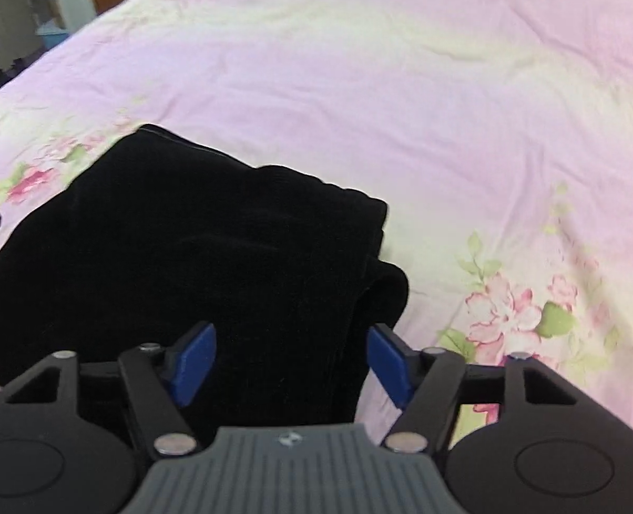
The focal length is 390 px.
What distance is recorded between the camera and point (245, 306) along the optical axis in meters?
0.243

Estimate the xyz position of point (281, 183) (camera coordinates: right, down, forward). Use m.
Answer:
(-0.027, -0.056, 0.293)

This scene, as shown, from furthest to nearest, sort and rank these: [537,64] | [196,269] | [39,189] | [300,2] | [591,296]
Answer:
[300,2] → [537,64] → [39,189] → [591,296] → [196,269]

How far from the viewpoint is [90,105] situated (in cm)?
54.2

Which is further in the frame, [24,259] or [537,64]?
[537,64]

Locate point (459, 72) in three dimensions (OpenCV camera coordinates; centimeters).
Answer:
(22.4, -28.0, 52.9)

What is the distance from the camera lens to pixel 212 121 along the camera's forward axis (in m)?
0.486

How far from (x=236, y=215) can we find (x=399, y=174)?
207mm

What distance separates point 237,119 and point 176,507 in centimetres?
50.0

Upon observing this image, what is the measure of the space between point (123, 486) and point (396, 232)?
346 mm

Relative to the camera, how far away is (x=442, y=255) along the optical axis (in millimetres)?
353

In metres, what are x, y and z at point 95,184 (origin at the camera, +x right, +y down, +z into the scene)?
(-0.207, -0.067, 0.322)

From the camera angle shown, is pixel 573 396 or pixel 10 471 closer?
pixel 10 471

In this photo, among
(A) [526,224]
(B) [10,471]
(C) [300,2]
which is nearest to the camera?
(B) [10,471]

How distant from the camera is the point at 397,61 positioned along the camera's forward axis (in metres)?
0.553

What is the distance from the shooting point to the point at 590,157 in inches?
16.29

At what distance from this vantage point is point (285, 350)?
221 mm

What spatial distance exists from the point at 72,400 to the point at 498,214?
0.399m

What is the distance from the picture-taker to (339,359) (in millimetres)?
224

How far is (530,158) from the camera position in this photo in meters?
0.416

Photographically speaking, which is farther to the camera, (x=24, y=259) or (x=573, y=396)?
(x=24, y=259)

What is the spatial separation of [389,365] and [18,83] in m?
0.934

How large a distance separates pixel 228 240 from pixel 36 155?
1.442 ft
